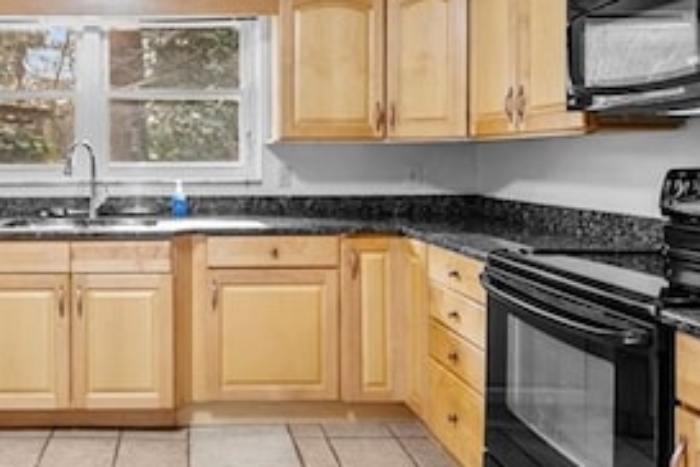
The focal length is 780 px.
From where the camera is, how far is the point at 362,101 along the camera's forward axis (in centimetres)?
378

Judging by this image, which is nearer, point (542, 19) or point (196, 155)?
point (542, 19)

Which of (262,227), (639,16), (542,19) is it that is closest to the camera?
(639,16)

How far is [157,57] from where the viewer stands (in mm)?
3902

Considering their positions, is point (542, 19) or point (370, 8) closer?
point (542, 19)

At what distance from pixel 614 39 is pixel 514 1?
2.89 ft

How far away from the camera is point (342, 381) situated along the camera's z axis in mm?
3618

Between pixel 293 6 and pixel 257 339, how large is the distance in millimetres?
1576

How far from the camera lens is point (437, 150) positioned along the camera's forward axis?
420 centimetres

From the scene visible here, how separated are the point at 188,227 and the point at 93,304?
54cm

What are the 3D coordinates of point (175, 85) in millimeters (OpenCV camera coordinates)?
(-916, -774, 3937)

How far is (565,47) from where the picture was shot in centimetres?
271

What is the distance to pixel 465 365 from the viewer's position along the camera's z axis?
3.01 m

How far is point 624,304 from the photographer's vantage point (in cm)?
192

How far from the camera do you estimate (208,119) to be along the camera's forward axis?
4.00 metres

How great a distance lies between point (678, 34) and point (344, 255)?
1.84m

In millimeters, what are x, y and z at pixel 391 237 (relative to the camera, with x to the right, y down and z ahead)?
(157, 8, 3628)

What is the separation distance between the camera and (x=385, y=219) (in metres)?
4.06

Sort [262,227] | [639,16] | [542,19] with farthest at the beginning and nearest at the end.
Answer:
1. [262,227]
2. [542,19]
3. [639,16]

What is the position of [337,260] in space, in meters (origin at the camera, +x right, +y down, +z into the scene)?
(-0.08, 0.11, 3.57)

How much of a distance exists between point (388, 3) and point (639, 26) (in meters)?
1.73

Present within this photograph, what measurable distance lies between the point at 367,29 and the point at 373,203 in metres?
0.90
